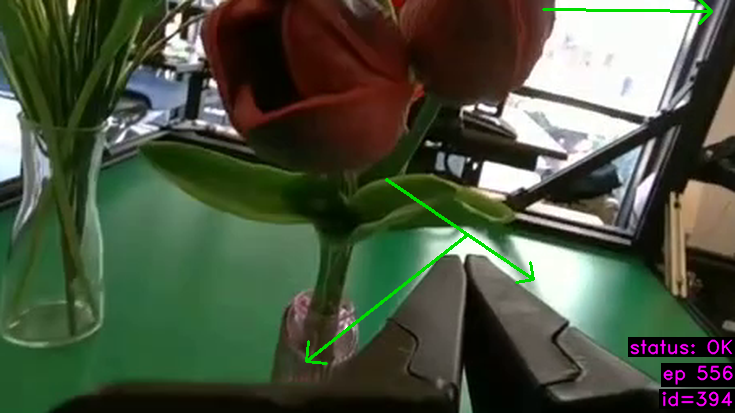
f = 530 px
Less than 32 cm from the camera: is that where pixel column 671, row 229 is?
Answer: No
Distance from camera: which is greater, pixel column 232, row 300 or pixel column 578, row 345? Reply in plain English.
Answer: Pixel column 232, row 300, by depth.
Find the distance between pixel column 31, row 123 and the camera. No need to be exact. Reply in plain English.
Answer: Around 31 cm.
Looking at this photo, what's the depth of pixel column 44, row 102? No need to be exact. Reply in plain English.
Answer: Maybe 30 cm.
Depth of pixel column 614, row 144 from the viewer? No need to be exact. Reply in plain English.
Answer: Its depth is about 70 cm.
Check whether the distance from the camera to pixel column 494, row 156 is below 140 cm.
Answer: Yes
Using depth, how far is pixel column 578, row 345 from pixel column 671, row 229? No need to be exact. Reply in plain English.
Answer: It's about 74 cm.
